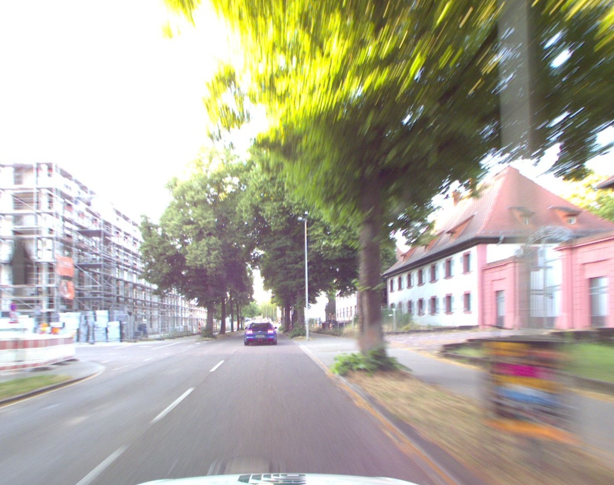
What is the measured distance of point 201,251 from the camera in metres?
31.9

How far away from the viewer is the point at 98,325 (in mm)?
32530

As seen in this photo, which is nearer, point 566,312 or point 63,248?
point 566,312

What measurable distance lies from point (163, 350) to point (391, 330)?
1659 cm

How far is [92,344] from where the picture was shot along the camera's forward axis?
86.9ft

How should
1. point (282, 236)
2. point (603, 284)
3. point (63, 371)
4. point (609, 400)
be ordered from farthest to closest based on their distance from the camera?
point (282, 236) > point (603, 284) > point (63, 371) > point (609, 400)

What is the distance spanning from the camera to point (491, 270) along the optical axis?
2994 centimetres

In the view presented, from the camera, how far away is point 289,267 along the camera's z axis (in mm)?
33366

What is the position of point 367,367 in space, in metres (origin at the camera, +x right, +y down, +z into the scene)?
(1.31, 2.73, 8.99)

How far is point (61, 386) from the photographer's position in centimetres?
913

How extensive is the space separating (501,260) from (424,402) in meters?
24.9

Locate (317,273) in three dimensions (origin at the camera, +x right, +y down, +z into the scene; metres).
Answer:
(0.68, 2.55, 32.90)

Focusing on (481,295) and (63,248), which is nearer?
(481,295)

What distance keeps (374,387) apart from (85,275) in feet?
131

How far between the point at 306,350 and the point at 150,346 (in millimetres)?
10916

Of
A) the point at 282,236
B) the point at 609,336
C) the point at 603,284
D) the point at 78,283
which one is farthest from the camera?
the point at 78,283

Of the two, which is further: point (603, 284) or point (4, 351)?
point (603, 284)

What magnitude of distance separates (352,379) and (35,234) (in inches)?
1427

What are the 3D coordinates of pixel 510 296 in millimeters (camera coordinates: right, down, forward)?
(12563, 3526, 27019)

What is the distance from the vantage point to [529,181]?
434 cm

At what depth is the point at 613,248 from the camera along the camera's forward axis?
19913 millimetres

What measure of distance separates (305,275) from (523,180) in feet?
96.9

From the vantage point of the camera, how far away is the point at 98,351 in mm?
20940
